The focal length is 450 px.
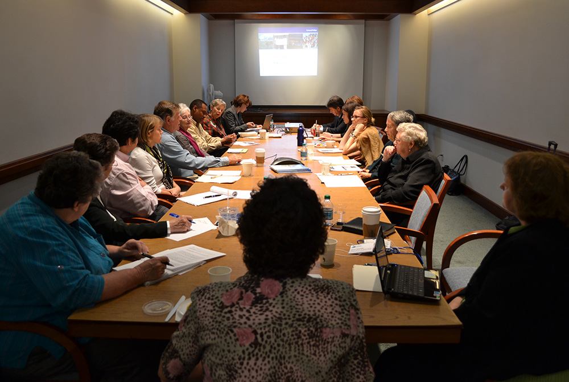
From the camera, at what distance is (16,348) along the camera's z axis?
5.23 feet

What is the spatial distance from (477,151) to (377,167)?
6.85 ft

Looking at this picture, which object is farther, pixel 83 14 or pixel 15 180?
pixel 83 14

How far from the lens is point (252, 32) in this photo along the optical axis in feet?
29.9

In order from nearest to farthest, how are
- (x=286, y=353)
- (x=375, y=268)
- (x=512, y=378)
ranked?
(x=286, y=353), (x=512, y=378), (x=375, y=268)

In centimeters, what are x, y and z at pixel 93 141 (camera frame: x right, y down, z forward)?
(-96, -25, 225)

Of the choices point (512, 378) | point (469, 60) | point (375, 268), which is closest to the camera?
point (512, 378)

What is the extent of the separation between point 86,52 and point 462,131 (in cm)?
479

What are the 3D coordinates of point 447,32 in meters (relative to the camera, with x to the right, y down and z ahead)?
(2.58, -2.50, 7.09)

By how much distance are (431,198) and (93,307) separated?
78.0 inches

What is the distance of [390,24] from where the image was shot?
29.7 ft

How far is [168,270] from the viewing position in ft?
6.07

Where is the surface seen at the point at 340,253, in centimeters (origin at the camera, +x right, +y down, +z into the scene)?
(26, 29, 207)

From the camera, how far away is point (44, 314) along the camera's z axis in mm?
1614

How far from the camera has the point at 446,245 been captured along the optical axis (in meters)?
4.23

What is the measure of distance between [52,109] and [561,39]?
4.57 m

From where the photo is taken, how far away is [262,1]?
26.4 ft

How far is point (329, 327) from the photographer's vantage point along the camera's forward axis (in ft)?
3.54

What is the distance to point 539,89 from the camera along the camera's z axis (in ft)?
14.1

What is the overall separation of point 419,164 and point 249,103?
497 centimetres

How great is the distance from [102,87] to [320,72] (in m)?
5.15

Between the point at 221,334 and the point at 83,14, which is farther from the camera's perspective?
the point at 83,14

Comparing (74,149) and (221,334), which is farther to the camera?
(74,149)
